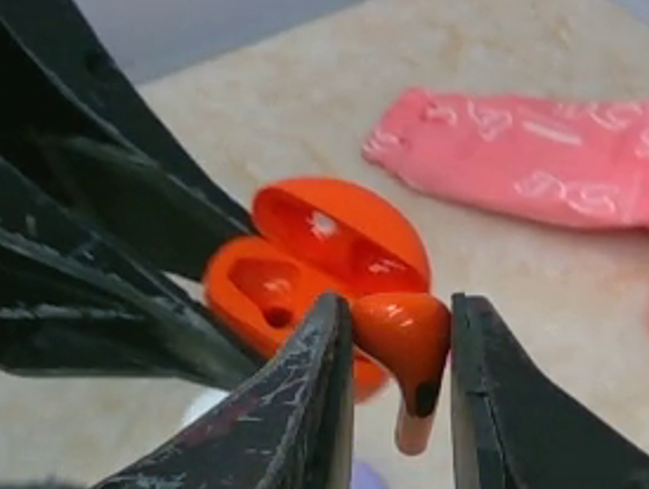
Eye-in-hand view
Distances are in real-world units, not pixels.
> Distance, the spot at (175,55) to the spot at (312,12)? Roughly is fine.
14 centimetres
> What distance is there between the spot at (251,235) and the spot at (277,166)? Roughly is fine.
46 centimetres
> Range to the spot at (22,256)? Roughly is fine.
22 centimetres
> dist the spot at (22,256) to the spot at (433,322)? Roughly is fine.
12 centimetres
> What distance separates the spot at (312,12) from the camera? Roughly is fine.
88 centimetres
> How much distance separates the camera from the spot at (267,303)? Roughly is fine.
21 centimetres
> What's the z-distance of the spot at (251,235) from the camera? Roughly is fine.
23 centimetres
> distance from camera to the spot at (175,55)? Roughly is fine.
83 centimetres
